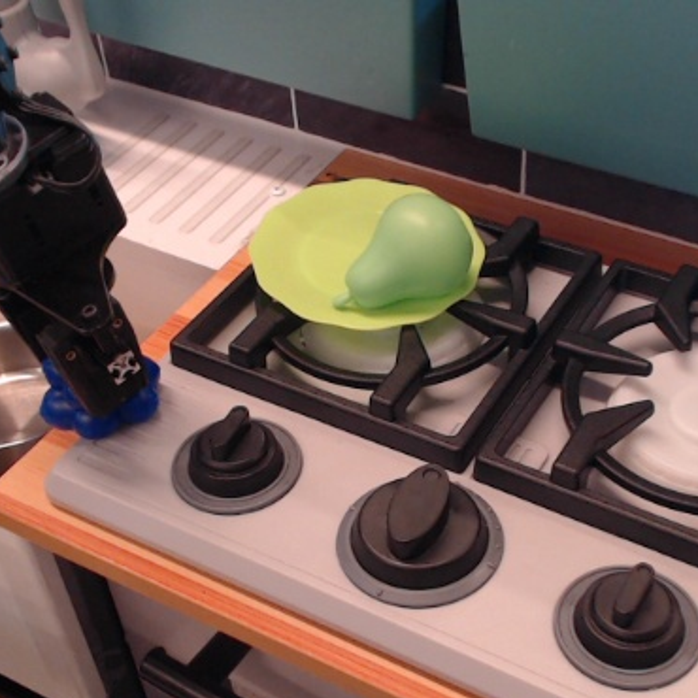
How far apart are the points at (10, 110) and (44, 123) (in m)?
0.016
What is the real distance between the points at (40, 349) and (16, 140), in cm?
11.1
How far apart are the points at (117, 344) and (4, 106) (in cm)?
8.3
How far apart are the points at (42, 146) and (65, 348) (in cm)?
6.8
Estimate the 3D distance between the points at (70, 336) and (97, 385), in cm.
3.4
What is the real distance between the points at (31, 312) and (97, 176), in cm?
8.1
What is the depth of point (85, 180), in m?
0.384
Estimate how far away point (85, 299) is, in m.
0.387
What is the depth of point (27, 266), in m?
0.388
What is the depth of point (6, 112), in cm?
35.8
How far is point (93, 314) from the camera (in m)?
0.382
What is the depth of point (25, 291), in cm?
39.3
